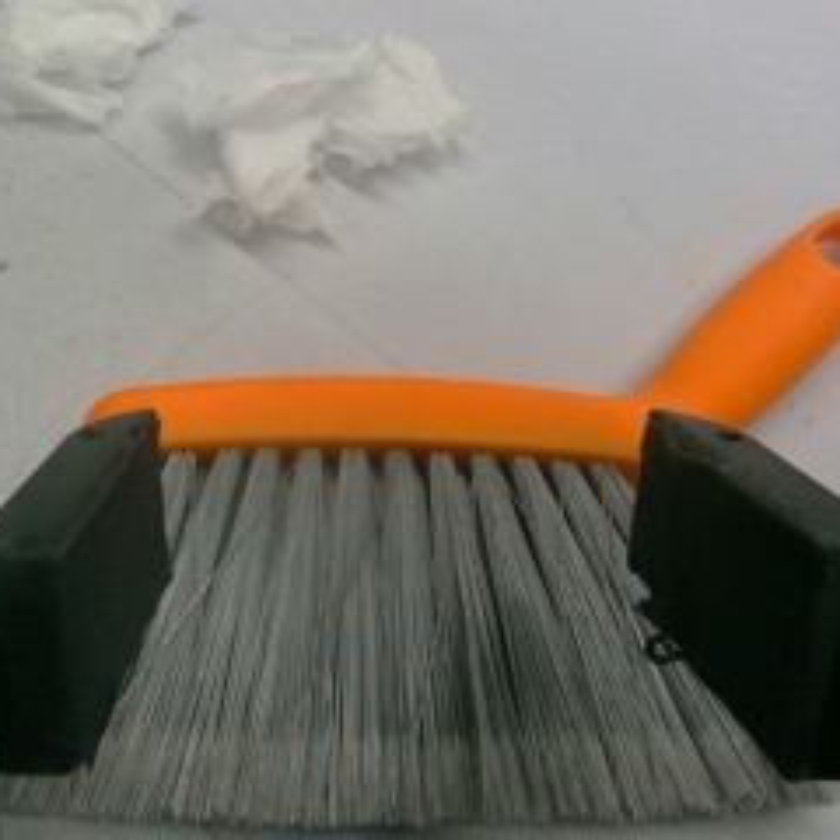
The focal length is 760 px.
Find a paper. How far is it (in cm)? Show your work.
Position in the image: (299, 99)
Edges: (214, 136), (455, 125)
Size in pixels = sqrt((455 - 214)^2 + (136 - 125)^2) = 241 px
Real size: about 6.5 cm
Depth = focal length * real size / size in pixels = 760 * 6.5 / 241 = 20.5 cm
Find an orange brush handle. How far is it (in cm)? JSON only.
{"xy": [789, 309], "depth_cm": 16.9}
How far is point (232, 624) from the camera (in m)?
0.11
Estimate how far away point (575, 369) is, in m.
0.18
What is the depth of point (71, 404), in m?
0.16
